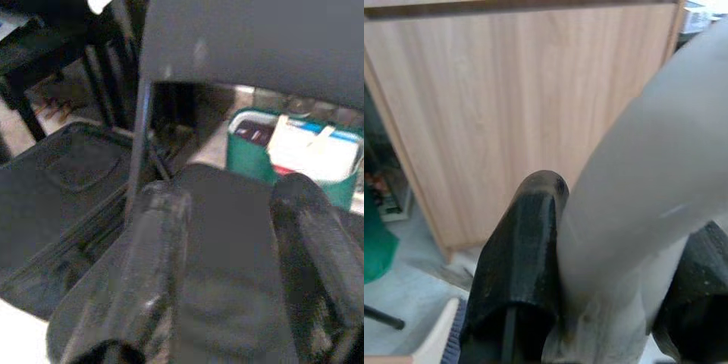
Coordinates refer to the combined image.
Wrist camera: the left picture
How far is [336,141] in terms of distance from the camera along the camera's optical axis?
2.645 ft

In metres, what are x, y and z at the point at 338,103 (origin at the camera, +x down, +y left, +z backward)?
(-0.083, -0.164, -0.312)

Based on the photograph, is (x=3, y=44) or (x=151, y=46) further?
(x=3, y=44)

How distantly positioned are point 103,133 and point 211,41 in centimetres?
59.9

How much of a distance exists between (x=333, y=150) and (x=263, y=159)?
19.2 centimetres

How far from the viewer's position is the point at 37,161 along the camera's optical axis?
0.858 metres

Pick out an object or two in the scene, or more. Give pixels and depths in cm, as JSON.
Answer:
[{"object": "green container", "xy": [296, 151], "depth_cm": 79.7}]

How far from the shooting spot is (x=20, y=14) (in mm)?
867

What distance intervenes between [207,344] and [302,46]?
1.097 ft

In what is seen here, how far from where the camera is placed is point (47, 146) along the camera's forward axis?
894 millimetres

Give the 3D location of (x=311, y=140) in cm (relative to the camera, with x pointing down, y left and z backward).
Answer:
(-11.6, -35.4, -82.1)

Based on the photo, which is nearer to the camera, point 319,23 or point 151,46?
point 319,23

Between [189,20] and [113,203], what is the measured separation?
0.475 m

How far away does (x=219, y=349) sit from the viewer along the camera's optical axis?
0.330 meters

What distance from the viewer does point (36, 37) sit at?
863mm

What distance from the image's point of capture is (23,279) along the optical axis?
2.079ft

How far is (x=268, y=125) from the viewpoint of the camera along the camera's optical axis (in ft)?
2.952
